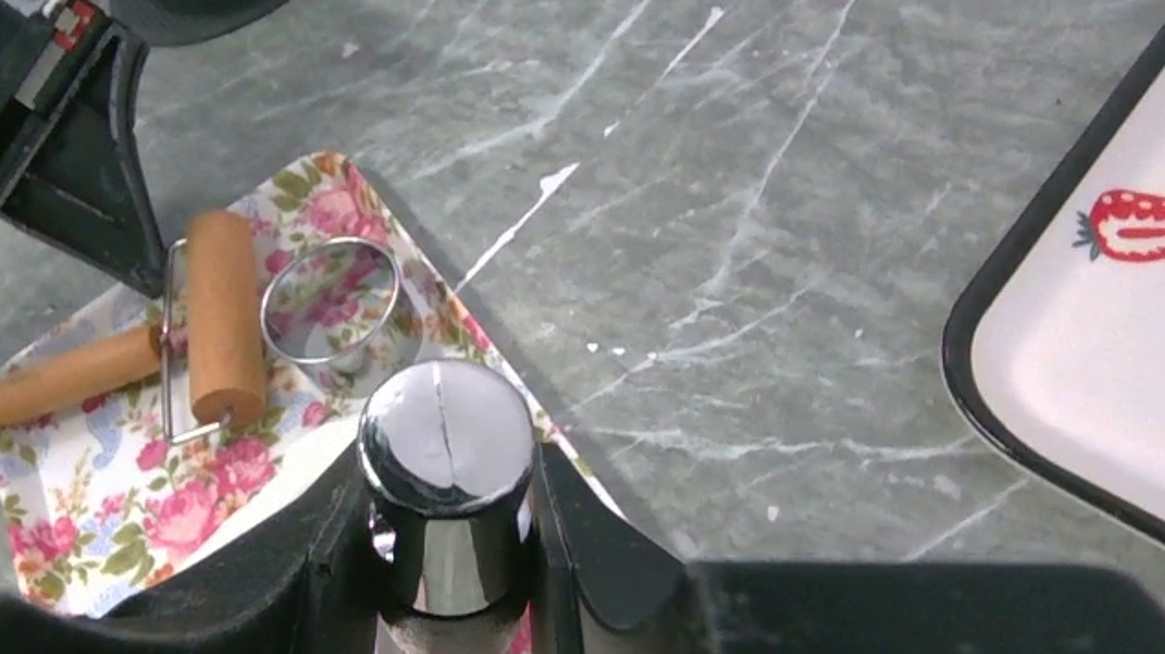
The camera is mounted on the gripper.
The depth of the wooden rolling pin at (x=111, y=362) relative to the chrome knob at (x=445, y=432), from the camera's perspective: farther.
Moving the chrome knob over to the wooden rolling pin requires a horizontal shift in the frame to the left.
